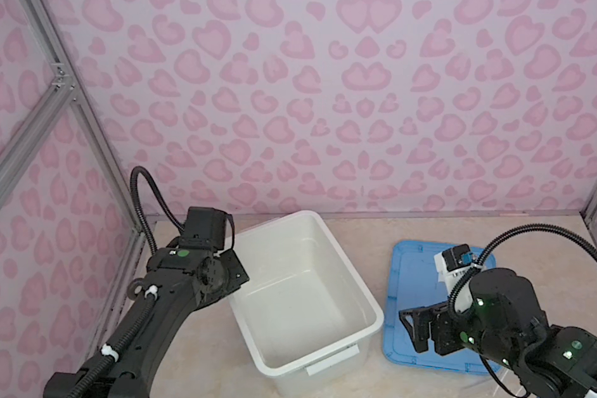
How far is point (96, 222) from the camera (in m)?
1.095
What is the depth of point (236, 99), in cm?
101.7
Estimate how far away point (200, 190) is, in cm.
120.3
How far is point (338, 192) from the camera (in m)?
1.214
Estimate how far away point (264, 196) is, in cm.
122.3
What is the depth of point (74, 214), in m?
1.013
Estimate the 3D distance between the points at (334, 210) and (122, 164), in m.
0.531
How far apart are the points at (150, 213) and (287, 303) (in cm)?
49.1
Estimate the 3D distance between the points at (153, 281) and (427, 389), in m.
0.579
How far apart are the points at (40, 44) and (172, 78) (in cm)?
23.5
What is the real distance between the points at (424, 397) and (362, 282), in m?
0.260
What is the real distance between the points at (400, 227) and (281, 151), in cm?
35.6
